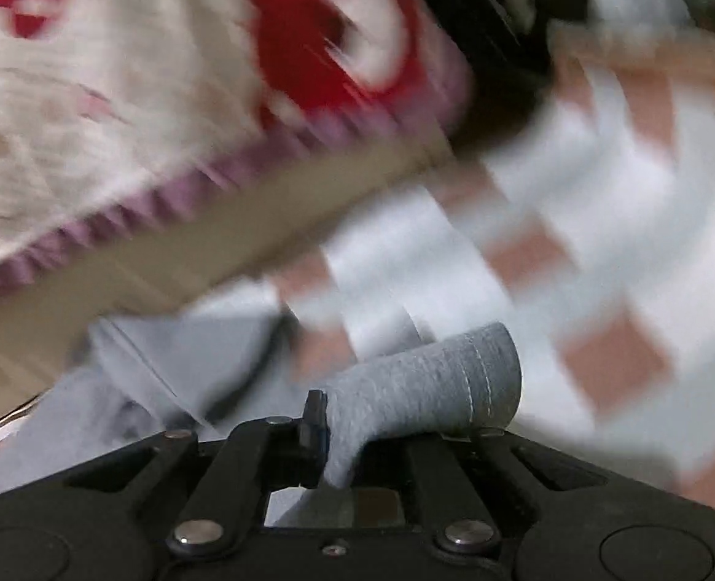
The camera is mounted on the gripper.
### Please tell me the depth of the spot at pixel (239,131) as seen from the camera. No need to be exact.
18 inches

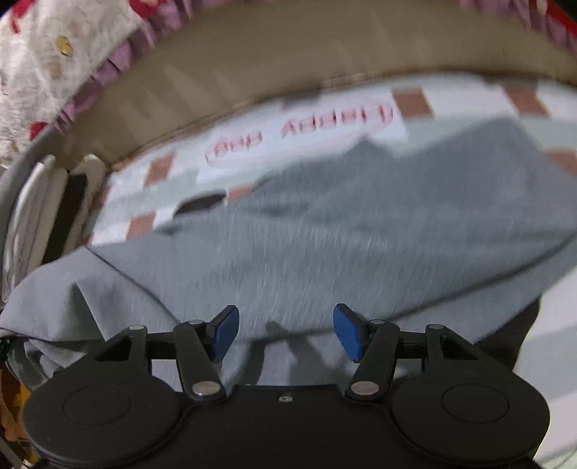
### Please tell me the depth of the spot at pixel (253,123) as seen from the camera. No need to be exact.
15 inches

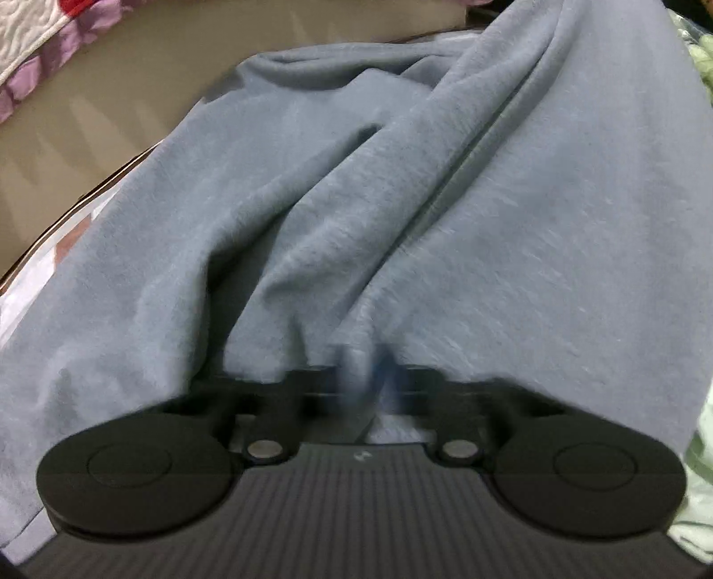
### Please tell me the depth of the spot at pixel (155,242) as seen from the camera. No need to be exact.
9 inches

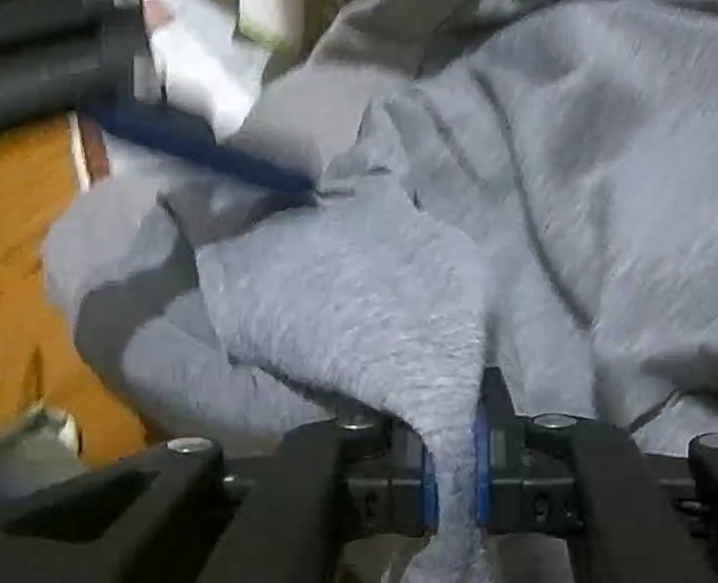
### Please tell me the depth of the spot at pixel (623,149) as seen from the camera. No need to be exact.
11 inches

